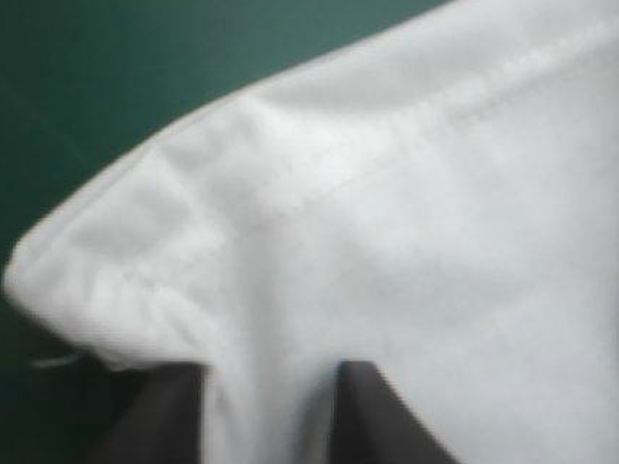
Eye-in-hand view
Q: Depth estimate for pixel column 42, row 428, please. Answer in mm.
A: approx. 106 millimeters
Q: What's the 3D distance pixel column 41, row 54 to pixel column 401, row 320, in mm?
A: approx. 70 millimeters
Q: What's the depth of the T-shirt seen at column 459, row 232 in this frame, in mm?
A: approx. 120 millimeters
Q: Please identify which of pixel column 64, row 139 and pixel column 547, row 338 is nearest the camera.
A: pixel column 64, row 139
Q: Calculate the distance from the T-shirt seen at column 459, row 232 to pixel column 285, row 177. Answer in mm.
A: approx. 30 millimeters
Q: What is the depth value of pixel column 285, row 177, in mm?
A: approx. 113 millimeters
Q: Estimate the distance between the camera and pixel column 399, row 119. Answer in mm.
A: approx. 118 millimeters
